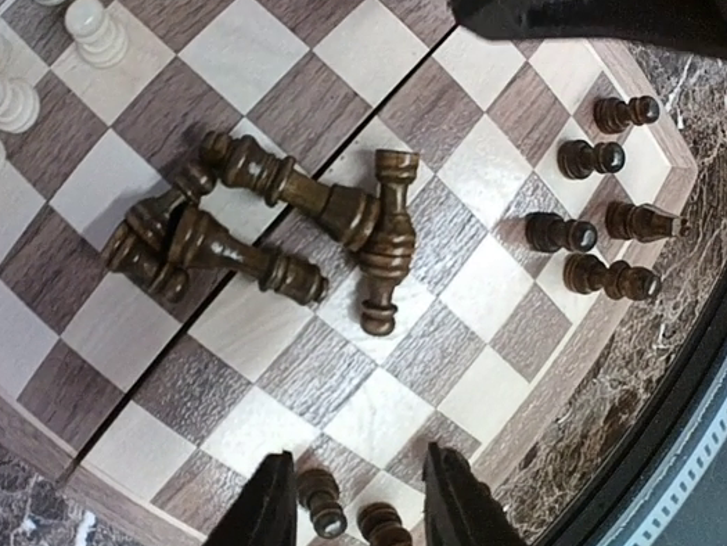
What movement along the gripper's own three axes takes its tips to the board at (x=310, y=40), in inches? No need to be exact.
1 to the left, 3 up, 4 forward

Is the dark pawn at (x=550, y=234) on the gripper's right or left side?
right

